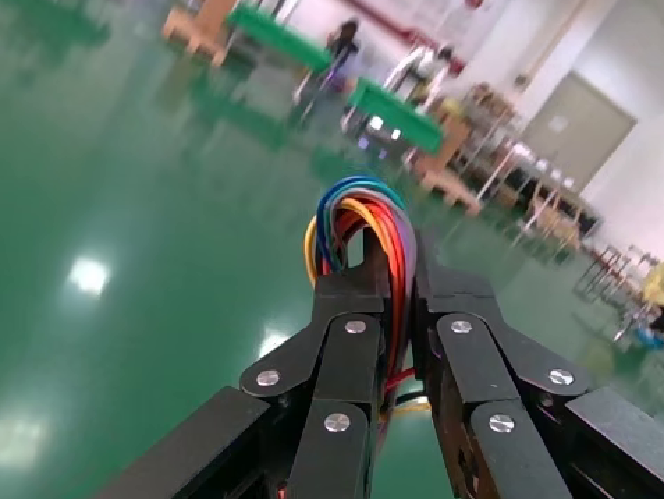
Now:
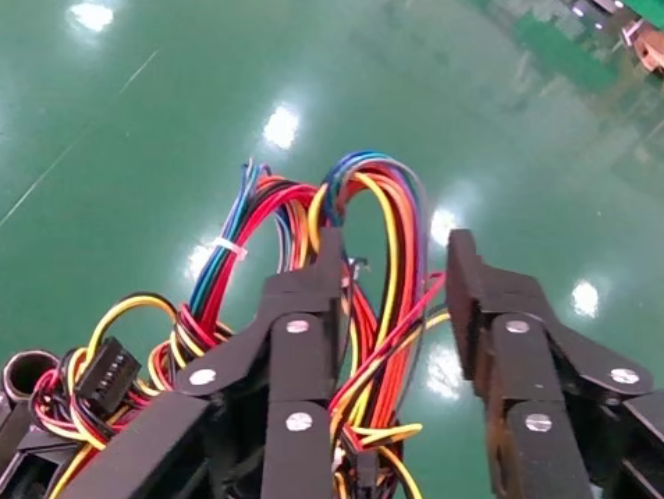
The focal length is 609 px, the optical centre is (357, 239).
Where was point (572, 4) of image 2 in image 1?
[356, 139]
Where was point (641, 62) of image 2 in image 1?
[421, 182]
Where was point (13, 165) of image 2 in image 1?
out of view
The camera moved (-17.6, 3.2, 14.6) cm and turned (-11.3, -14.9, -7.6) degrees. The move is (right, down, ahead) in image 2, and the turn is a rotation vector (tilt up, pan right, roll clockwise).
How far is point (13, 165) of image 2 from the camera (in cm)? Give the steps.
In image 1: out of view, so can't triangulate
Depth by eye ≈ 150.4 cm
